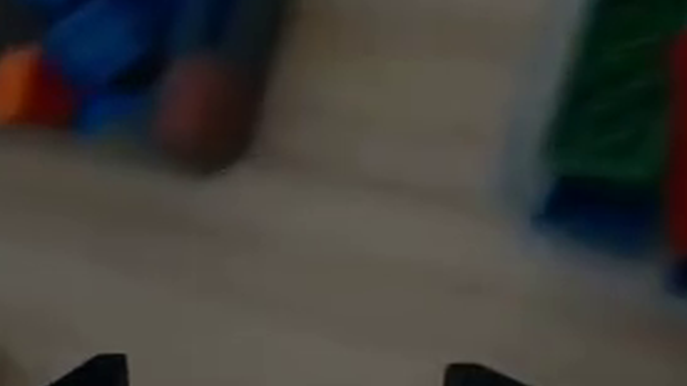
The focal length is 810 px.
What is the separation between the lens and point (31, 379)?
338mm

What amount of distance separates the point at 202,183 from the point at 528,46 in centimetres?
14.1

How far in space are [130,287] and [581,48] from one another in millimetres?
199

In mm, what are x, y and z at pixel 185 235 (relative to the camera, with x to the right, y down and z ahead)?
(-68, 18, 340)

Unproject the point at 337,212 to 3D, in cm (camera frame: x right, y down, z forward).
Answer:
(-0.3, 0.8, 32.4)

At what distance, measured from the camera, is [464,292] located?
0.982ft

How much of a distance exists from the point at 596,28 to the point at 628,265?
0.259 feet

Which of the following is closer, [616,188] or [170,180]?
[616,188]

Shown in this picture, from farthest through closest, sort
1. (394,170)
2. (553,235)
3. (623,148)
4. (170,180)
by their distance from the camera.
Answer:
(170,180) → (394,170) → (553,235) → (623,148)

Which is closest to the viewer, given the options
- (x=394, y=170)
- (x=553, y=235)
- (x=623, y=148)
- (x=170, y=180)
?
(x=623, y=148)

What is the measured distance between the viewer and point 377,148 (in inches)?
12.94

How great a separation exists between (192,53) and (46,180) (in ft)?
0.374

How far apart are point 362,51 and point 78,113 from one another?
5.07 inches

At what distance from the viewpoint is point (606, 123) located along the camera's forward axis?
255mm

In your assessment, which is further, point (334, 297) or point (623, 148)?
point (334, 297)

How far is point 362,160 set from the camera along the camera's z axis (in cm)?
32.9

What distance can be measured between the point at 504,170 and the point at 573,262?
42 mm

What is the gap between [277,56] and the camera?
356mm

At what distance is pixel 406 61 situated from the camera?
1.108ft

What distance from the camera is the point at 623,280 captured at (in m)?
0.286

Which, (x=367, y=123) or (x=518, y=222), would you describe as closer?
(x=518, y=222)

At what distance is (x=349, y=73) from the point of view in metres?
0.343

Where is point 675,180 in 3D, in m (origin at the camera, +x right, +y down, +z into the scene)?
(0.092, -0.003, 0.245)
